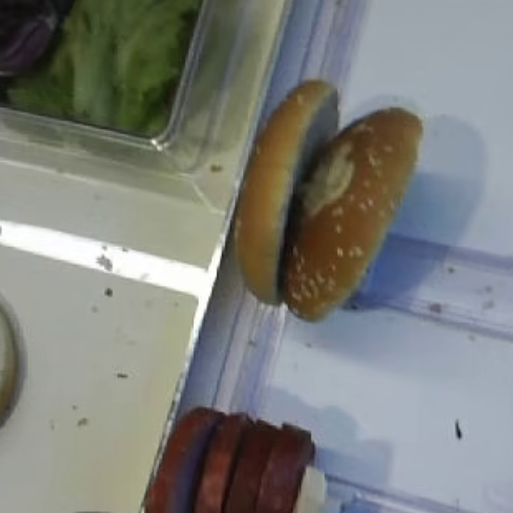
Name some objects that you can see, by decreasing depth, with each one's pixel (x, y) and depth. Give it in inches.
1. sesame burger bun: [354, 189], 11.7 in
2. sesame burger bun: [283, 153], 11.6 in

